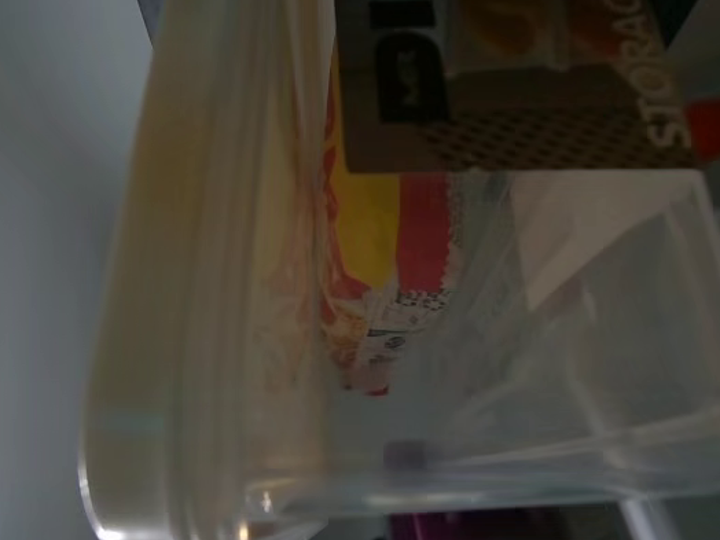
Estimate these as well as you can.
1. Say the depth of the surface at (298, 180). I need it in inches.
~2.9 inches
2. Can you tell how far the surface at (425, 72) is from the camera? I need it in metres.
~0.059 metres
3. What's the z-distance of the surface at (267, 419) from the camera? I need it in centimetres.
~6.3 centimetres
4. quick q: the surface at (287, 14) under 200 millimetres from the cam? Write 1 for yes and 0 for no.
1
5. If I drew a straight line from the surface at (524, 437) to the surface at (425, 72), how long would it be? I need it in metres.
~0.068 metres
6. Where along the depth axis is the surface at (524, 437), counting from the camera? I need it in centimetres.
~9.8 centimetres
